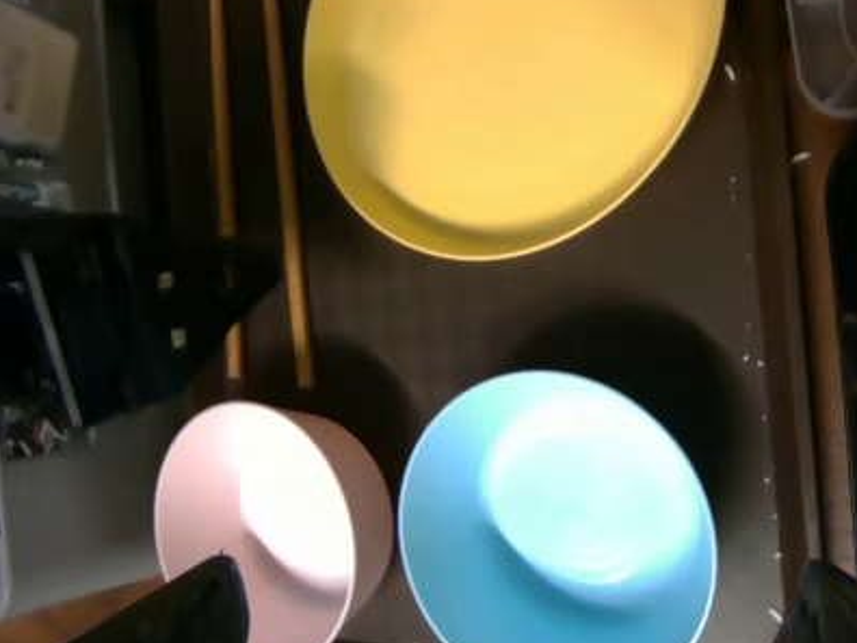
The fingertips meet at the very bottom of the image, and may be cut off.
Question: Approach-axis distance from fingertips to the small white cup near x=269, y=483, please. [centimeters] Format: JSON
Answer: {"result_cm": 22.0}

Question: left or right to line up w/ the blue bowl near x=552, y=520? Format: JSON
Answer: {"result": "right"}

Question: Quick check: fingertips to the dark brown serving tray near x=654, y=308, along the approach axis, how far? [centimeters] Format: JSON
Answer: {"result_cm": 18.7}

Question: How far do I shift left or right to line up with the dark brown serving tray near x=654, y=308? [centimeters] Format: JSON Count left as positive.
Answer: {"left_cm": -5.5}

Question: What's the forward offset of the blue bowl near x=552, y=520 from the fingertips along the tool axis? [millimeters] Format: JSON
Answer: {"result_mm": 161}

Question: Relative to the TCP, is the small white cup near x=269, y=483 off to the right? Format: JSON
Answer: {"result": false}

